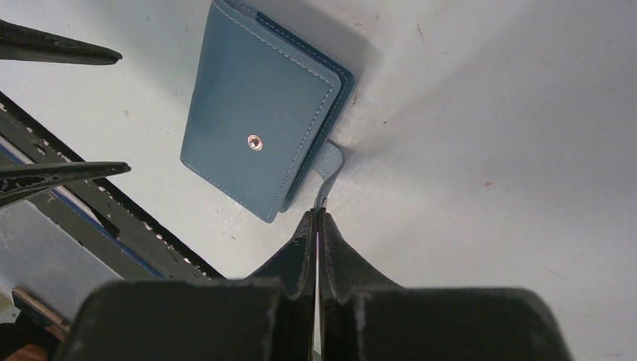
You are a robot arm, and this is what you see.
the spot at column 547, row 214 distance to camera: 152 millimetres
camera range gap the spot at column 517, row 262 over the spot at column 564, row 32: 55 millimetres
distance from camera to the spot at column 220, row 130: 175 millimetres
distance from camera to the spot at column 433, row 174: 163 millimetres
